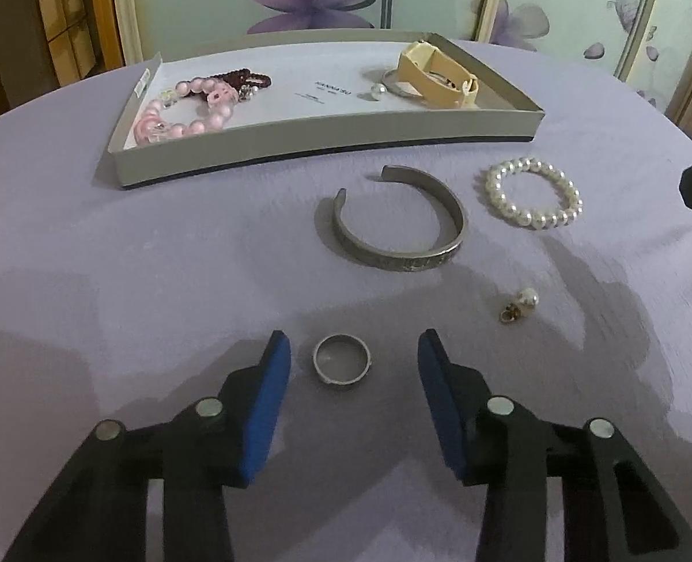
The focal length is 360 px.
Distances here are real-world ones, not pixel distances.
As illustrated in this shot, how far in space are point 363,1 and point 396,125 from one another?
62.5 cm

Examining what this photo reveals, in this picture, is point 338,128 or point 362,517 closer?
point 362,517

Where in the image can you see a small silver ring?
[342, 368]

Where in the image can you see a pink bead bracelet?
[183,120]

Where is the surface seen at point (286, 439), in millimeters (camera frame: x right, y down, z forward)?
(-20, 54, 111)

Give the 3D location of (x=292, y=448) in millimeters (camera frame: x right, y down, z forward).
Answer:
(-18, 57, 109)

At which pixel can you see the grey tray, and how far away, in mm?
[328, 137], 189 mm

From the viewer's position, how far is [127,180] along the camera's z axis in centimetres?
16.9

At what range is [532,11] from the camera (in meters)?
0.671

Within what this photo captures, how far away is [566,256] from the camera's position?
0.167 meters

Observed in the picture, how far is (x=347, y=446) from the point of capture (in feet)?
0.365

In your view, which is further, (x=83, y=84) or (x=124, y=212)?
(x=83, y=84)

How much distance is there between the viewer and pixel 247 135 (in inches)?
6.76

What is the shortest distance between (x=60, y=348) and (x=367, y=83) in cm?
28.7

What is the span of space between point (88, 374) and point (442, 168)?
21.5 centimetres

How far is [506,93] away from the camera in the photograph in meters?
0.245

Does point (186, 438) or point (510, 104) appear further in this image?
point (510, 104)

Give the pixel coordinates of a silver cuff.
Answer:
[397, 257]

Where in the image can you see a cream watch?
(437, 73)

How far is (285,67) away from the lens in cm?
27.5

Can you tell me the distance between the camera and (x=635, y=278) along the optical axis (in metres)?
0.162

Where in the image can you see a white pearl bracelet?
(532, 220)

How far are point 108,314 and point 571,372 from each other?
204 mm
